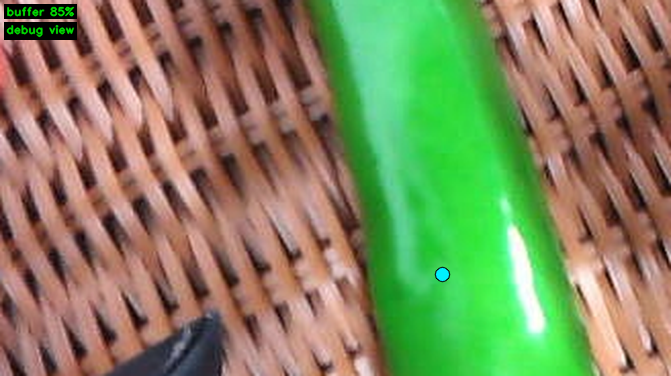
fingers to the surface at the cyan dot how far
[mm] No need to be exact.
12 millimetres
